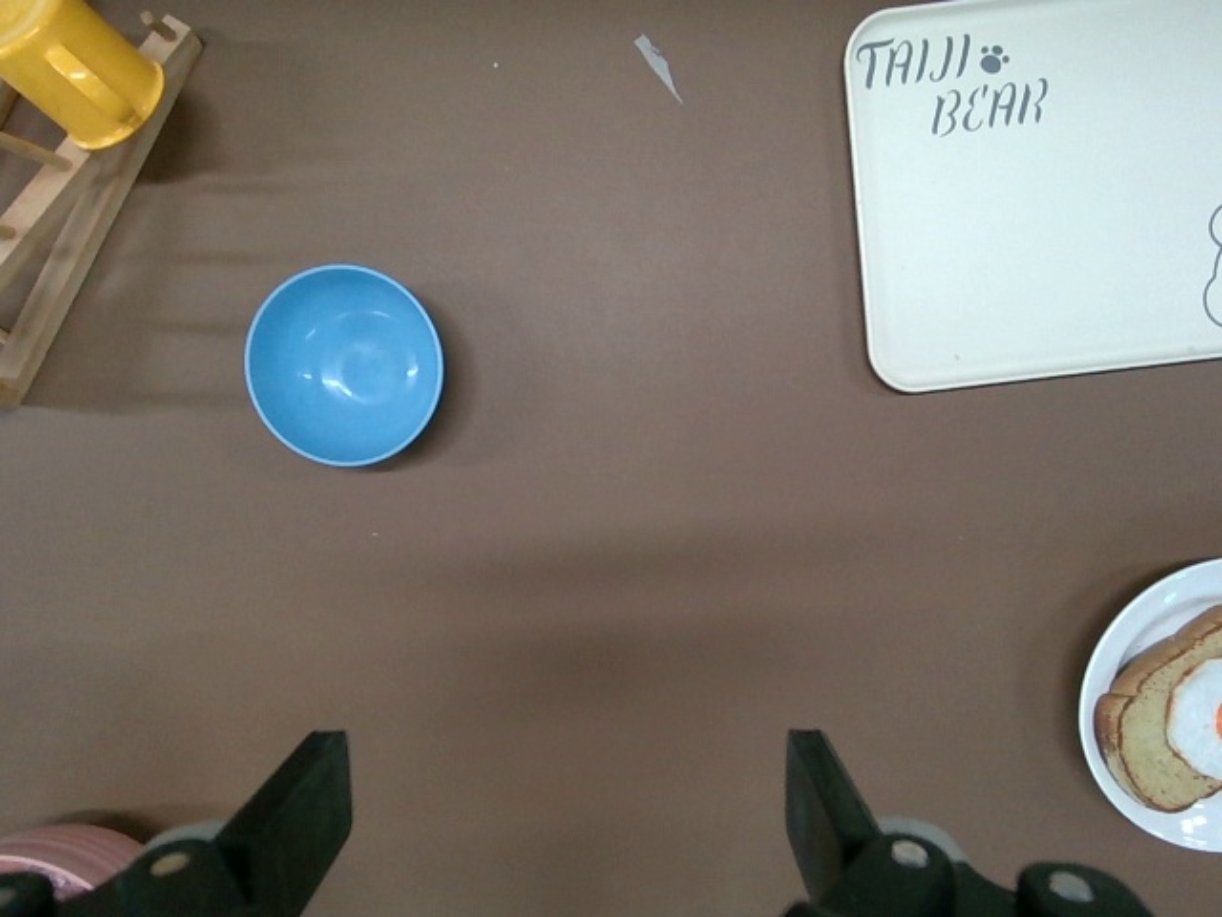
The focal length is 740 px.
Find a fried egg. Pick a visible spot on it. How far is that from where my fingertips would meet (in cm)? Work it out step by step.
Where the fingertips would meet: at (570, 747), depth: about 16.4 cm
Fried egg: at (1194, 717), depth: about 53.2 cm
Ahead = object depth - fingertip depth = 53.2 - 16.4 = 36.8 cm
Right of the fingertips: about 42.9 cm
Down from the fingertips: about 11.9 cm
Total distance = sqrt(ahead^2 + right^2 + down^2) = sqrt(36.8^2 + 42.9^2 + 11.9^2) = 57.8 cm
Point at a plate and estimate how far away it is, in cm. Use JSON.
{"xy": [1190, 591], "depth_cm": 53.8}
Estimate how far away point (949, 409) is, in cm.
54.3
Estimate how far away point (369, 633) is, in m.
0.567
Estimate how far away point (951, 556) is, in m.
0.554
